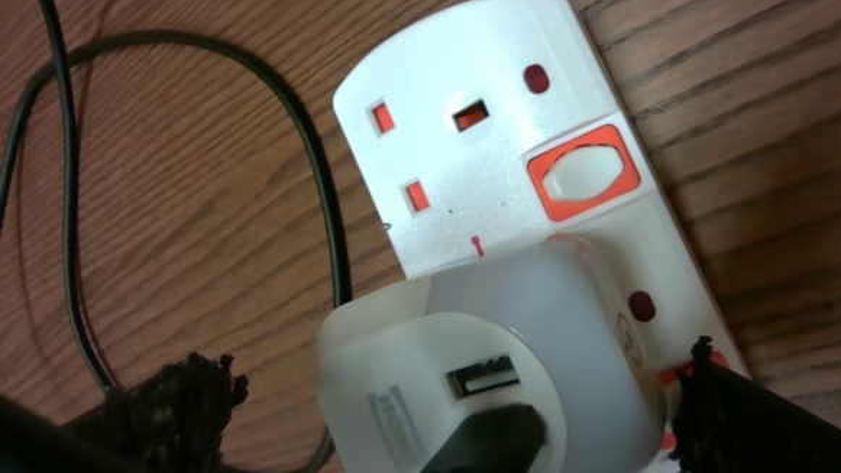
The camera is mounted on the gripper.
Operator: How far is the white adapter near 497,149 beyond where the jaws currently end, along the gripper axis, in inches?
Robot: 1.3 in
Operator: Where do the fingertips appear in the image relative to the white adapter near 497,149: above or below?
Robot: below
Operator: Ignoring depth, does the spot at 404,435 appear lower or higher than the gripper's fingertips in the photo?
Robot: lower
